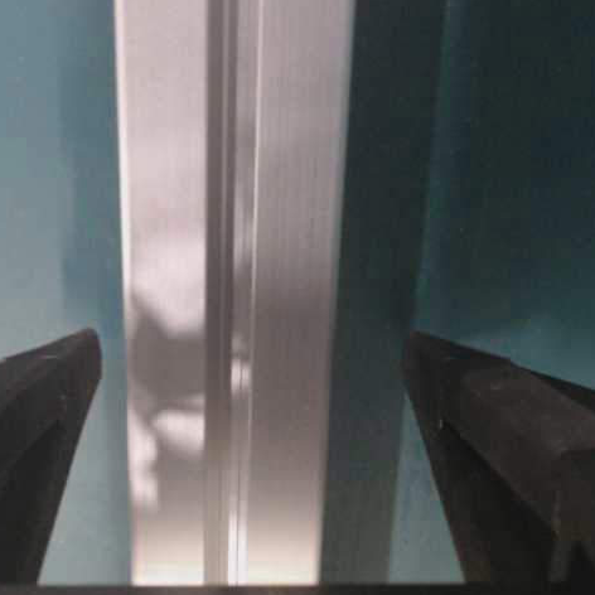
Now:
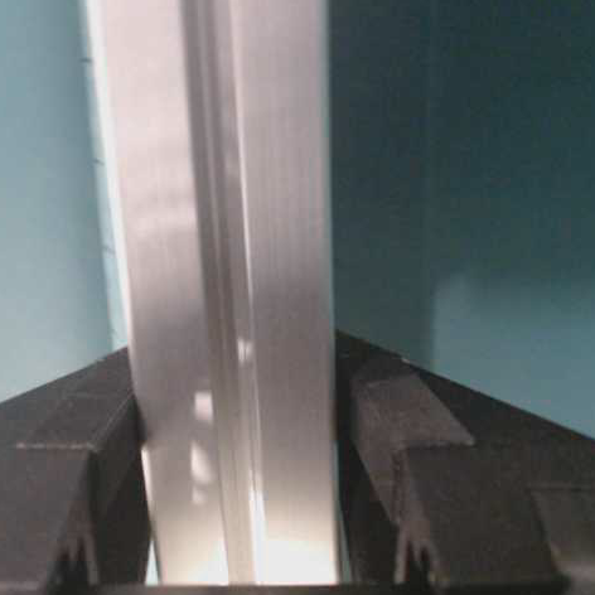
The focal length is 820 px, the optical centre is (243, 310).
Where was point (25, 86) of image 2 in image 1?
[57, 92]
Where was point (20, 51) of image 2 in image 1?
[54, 52]
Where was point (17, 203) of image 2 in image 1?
[36, 220]
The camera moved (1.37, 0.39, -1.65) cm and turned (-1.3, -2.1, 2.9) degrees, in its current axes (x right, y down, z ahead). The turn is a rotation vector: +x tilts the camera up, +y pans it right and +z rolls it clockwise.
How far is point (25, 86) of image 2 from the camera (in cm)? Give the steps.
In image 1: (57, 92)
Lens distortion: small
Corrected for the turn = (57, 92) rotated by (1.3, 2.1, -2.9) degrees = (76, 83)
Shift in x = 76 - 25 = 51 px
Pixels from centre = 76 - 243 = -167 px
Depth = (focal length * move right - pixels from centre * move ahead) / shift = (820 * 1.37 - (-167) * (-1.65)) / 51 = (1123.4 - 275.55) / 51 = 847.85 / 51 = 16.6 cm
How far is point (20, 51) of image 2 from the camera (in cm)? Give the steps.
In image 1: (54, 52)
Lens distortion: small
Corrected for the turn = (54, 52) rotated by (1.3, 2.1, -2.9) degrees = (71, 43)
Shift in x = 71 - 20 = 51 px
Pixels from centre = 71 - 243 = -172 px
Depth = (focal length * move right - pixels from centre * move ahead) / shift = (820 * 1.37 - (-172) * (-1.65)) / 51 = (1123.4 - 283.8) / 51 = 839.6 / 51 = 16.5 cm
